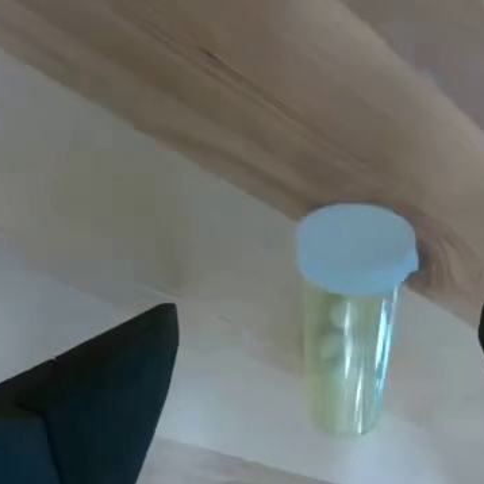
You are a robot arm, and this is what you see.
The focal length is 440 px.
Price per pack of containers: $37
which way in the cam pic up or down so the jaws face the pale yellow-green medicine bottle at (349, 344)

down

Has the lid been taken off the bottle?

No, it's still on.

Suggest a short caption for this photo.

A capped translucent bottle on a wood-grain surface near a dark gripper.

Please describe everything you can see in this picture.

A translucent yellow-green bottle with a pale blue lid is on a light wood-grain surface, with some pale round shapes visible inside it. A dark, pointed gripper finger reaches in from the lower left, and a sliver of something dark shows at the right edge.

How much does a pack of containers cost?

A pack of containers costs $37.

